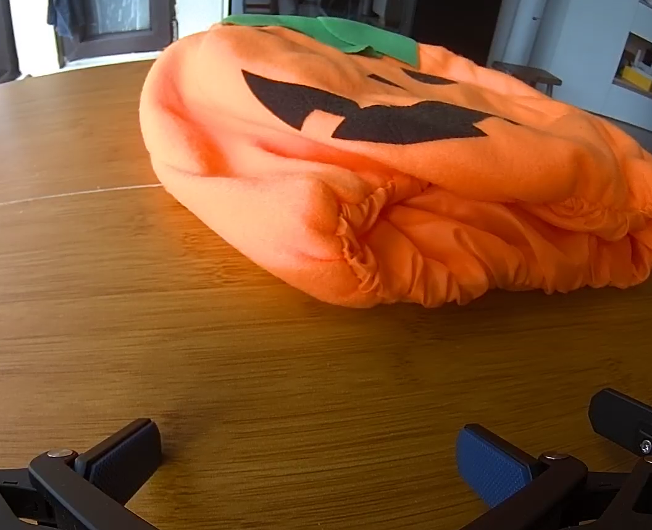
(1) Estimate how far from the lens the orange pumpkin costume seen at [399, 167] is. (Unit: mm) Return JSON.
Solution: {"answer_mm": 213}
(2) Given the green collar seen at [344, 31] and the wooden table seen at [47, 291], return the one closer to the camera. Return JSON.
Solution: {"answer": "wooden table"}
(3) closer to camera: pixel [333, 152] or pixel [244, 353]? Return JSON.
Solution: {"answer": "pixel [244, 353]"}
